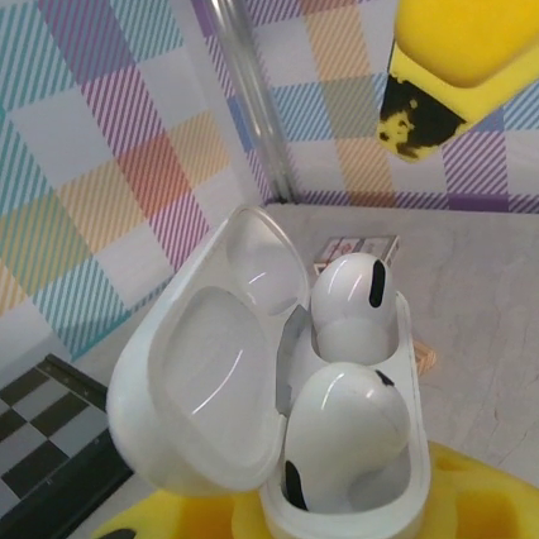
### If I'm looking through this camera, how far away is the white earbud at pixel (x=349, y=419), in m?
About 0.056 meters.

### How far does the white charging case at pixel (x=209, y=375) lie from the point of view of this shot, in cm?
Looks like 5.8 centimeters.

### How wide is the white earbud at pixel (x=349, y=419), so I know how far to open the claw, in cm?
I'd say 1.2 centimeters.

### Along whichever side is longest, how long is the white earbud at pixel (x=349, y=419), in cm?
1.7 centimeters, roughly.

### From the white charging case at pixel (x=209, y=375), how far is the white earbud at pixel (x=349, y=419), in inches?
approx 0.7 inches

